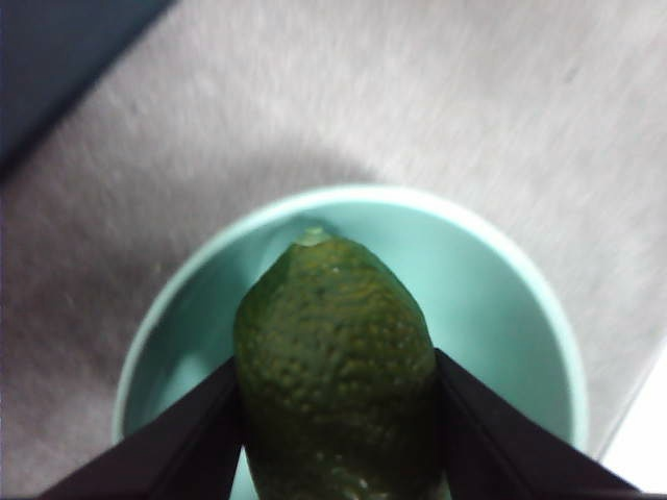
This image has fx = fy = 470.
which nearer the spot at pixel (26,71) vs the spot at pixel (613,460) - The spot at pixel (26,71).
the spot at pixel (256,339) depth (from camera) - 9.8 centimeters.
camera-to-spot at pixel (127,228) distance - 16.3 centimeters.
viewer distance to the spot at pixel (4,415) - 15.0 centimeters.
the spot at pixel (193,413) distance from lens - 9.0 centimeters.
camera depth of the spot at pixel (181,155) - 16.9 centimeters.
